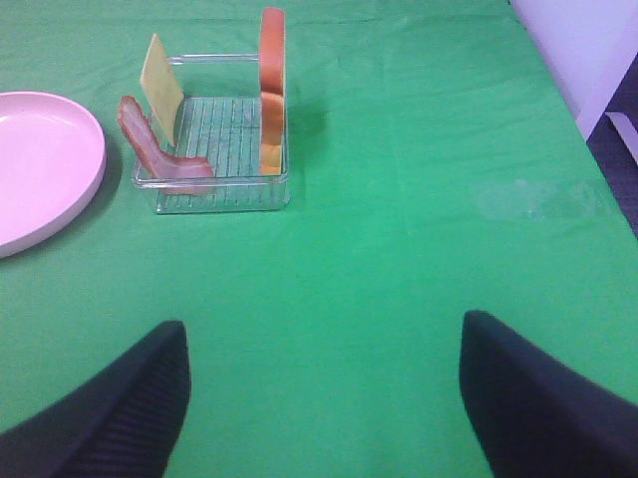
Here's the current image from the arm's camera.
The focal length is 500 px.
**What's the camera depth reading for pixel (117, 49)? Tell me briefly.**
625 millimetres from the camera.

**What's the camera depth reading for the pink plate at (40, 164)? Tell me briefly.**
482 millimetres from the camera.

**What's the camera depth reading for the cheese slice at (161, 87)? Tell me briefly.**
506 millimetres from the camera.

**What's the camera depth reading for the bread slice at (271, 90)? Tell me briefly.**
413 millimetres from the camera.

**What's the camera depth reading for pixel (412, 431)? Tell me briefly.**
338 millimetres from the camera.

